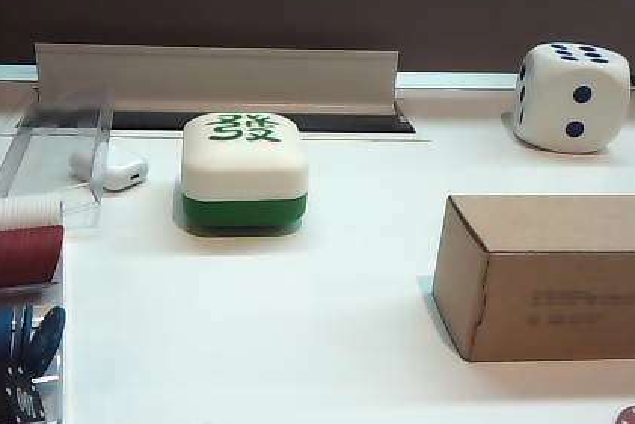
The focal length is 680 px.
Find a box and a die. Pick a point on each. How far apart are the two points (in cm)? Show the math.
Box: pixel (542, 276), depth ~ 34.4 cm
Die: pixel (572, 91), depth ~ 59.6 cm
Gap across the image ~ 18.3 cm
Depth gap = 59.6 - 34.4 = 25.2 cm
Distance = sqrt(gap across the image**2 + depth gap**2) = sqrt(18.3**2 + 25.2**2) = 31.1 cm
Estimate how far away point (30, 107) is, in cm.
67.3
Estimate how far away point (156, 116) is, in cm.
67.0
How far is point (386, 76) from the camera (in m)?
0.719
